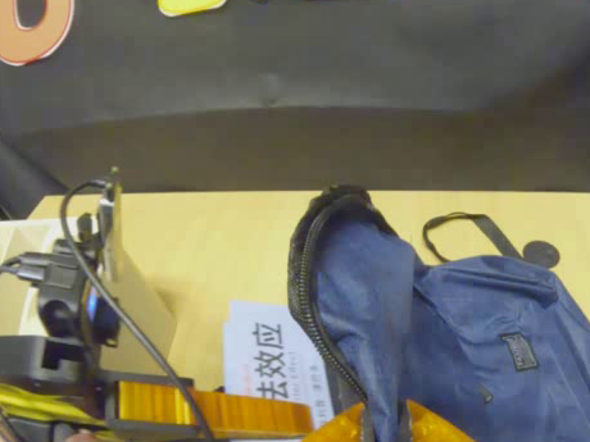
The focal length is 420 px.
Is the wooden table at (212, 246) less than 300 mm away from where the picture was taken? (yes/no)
no

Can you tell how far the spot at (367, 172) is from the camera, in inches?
23.3

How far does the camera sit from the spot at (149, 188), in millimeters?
727

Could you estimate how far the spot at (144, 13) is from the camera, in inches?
19.4

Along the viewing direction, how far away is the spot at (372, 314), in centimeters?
15.6

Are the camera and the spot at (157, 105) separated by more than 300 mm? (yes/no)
yes

